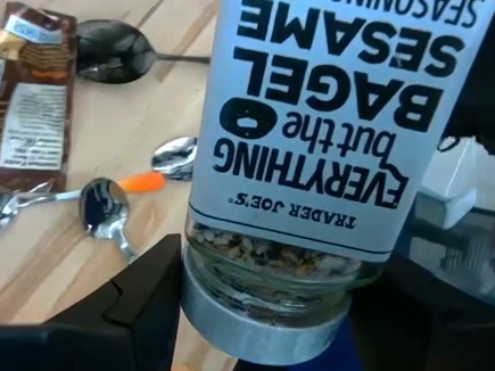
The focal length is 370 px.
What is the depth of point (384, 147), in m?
0.061
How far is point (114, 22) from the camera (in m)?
0.269
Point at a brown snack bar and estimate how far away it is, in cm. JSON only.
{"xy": [5, 141], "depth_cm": 23.8}
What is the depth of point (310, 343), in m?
0.080
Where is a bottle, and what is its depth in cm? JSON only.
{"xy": [346, 49], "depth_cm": 5.7}
